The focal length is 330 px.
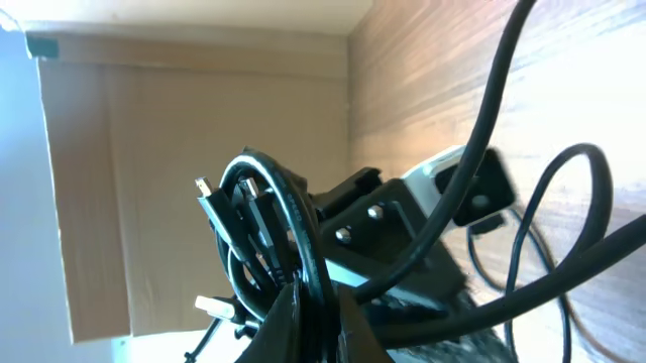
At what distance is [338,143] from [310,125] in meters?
0.092

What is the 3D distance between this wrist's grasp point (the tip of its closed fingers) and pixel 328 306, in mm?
9

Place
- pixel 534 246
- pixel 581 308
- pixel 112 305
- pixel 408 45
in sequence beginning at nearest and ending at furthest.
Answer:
pixel 581 308
pixel 534 246
pixel 408 45
pixel 112 305

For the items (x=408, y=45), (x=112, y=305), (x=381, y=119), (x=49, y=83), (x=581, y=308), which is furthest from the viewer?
(x=112, y=305)

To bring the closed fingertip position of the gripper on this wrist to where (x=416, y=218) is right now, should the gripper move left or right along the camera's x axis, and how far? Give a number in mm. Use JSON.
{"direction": "right", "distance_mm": 46}

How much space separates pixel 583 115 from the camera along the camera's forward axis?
0.918 feet

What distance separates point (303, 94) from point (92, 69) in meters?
0.506

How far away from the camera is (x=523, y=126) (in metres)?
0.340

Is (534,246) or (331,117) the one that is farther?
(331,117)

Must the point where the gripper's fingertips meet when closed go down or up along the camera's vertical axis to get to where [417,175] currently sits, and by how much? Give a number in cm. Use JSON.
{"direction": "up", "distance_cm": 3.8}

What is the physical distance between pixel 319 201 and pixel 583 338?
0.924 ft

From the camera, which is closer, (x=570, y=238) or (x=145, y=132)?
(x=570, y=238)

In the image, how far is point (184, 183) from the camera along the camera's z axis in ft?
2.741

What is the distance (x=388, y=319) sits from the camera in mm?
133

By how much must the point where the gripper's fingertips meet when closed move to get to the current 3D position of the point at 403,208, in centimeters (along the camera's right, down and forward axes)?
(4.1, -2.1, 6.7)

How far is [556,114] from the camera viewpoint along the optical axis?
303 mm

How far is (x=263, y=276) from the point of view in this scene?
134mm

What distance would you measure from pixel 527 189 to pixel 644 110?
12.0 cm

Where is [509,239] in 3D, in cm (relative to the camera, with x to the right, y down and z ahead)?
(21.3, 6.6, 36.7)

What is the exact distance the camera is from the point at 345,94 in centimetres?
88.9

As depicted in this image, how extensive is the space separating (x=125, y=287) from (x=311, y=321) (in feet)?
3.055

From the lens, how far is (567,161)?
0.296 metres

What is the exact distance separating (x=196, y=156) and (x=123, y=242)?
11.17 inches

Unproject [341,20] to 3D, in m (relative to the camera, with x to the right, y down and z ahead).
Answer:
(0.052, -0.383, 0.781)

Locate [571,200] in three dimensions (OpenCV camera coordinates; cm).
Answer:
(22.8, 1.8, 29.3)

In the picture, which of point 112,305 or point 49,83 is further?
point 112,305

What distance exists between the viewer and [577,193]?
288 mm
